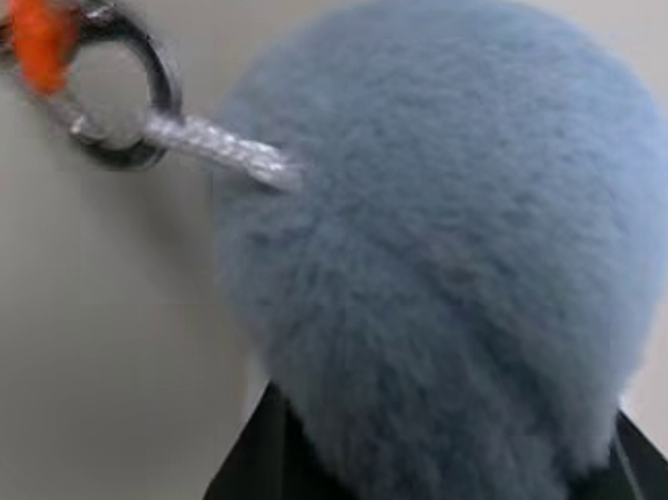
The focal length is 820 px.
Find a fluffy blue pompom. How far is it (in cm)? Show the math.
Pixel: (441, 248)
Edges: (239, 322), (619, 401)
Size in the image = √((619 - 239)² + (401 - 322)²) = 388 px
Actual size ≈ 3.2 cm
Distance = focal length × actual size / size in the image = 820 × 3.2 / 388 = 6.8 cm
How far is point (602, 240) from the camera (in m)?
0.07
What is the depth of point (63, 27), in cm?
9.2
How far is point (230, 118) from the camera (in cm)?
7.7
